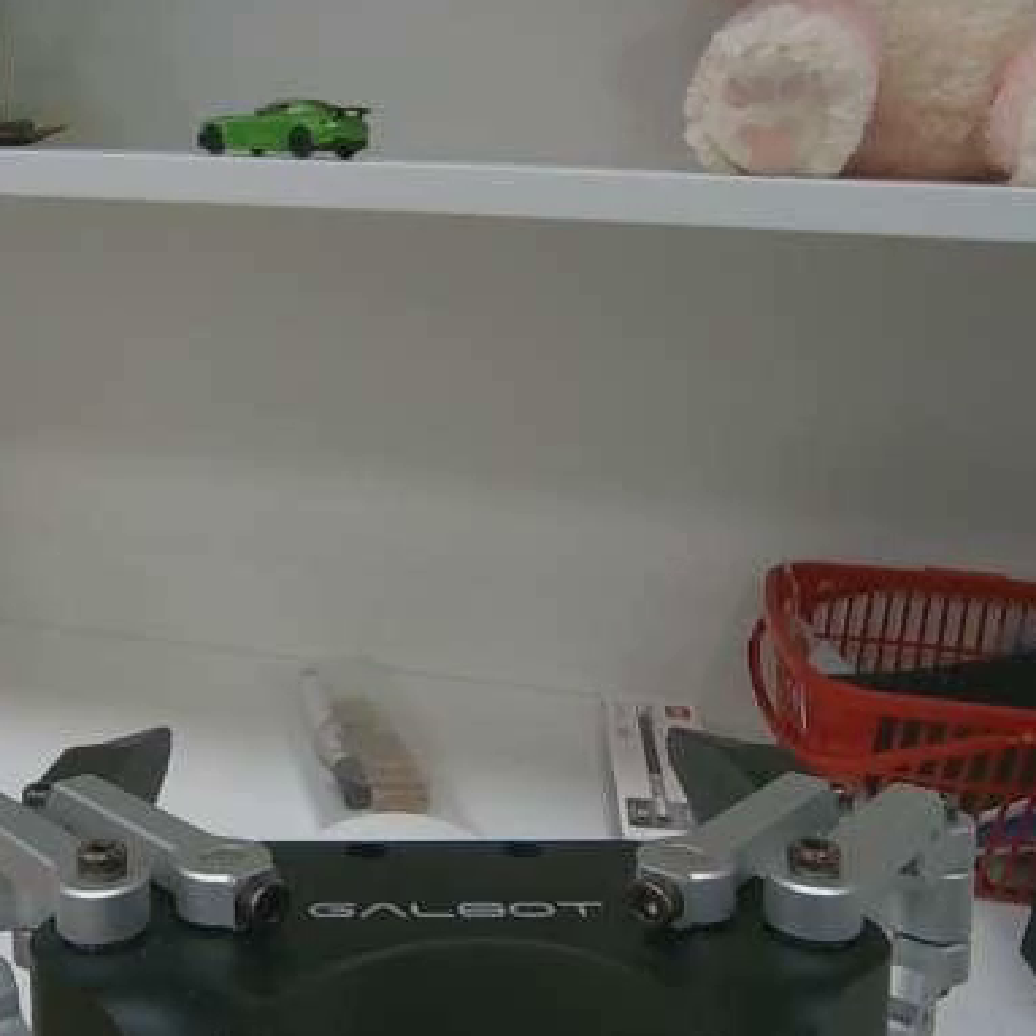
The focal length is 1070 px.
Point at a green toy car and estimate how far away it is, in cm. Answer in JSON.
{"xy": [285, 128], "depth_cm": 46.4}
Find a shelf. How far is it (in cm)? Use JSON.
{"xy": [580, 196], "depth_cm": 40.0}
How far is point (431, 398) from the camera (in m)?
0.683
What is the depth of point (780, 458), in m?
0.647
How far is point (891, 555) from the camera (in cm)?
65.0
